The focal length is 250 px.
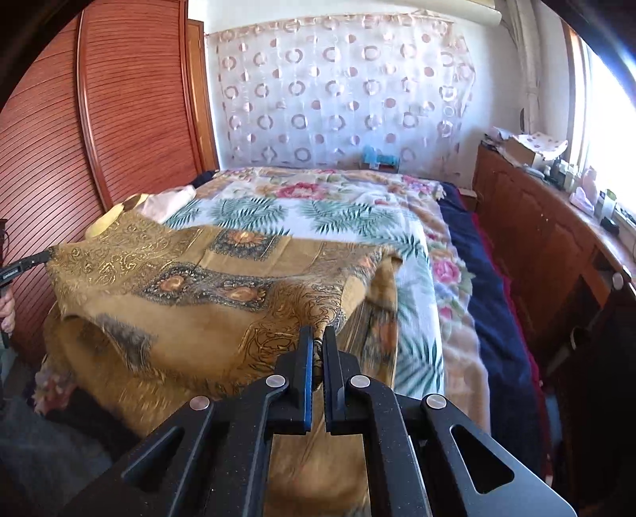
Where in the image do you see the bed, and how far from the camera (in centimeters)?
(318, 214), 55.1 centimeters

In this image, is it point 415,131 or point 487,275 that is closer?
point 487,275

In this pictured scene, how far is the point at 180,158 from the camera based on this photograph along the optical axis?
1.070 meters

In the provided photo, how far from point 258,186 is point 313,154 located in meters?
0.979

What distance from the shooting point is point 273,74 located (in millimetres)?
1587

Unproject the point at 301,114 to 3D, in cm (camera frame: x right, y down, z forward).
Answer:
(-11.8, -135.0, 180.5)

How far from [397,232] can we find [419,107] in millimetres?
1806

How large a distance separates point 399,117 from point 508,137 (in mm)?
928

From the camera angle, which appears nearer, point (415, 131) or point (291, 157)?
point (415, 131)

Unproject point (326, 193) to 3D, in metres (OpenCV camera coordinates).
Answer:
(0.051, -0.395, 1.194)

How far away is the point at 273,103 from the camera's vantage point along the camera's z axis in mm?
1767

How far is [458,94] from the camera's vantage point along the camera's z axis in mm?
1396

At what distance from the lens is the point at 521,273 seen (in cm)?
114.2

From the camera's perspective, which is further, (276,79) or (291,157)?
(291,157)

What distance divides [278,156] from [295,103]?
1.756ft

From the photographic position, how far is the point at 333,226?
1.680 feet

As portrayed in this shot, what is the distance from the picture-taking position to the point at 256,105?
1.792m

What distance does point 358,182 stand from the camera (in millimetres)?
1309
